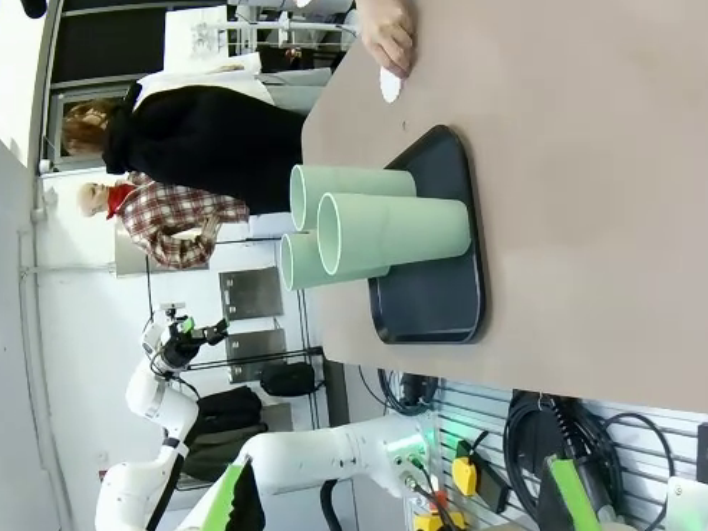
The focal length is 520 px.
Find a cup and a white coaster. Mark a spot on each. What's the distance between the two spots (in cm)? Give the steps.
Cup: at (365, 231), depth: about 51.3 cm
White coaster: at (391, 85), depth: about 72.0 cm
Gap in the image plane: about 27.3 cm
Depth gap = 72.0 - 51.3 = 20.7 cm
Total distance = sqrt(gap in the image plane^2 + depth gap^2) = sqrt(27.3^2 + 20.7^2) = 34.3 cm
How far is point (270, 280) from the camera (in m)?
4.51
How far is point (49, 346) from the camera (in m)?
3.73
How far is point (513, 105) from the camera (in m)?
0.47
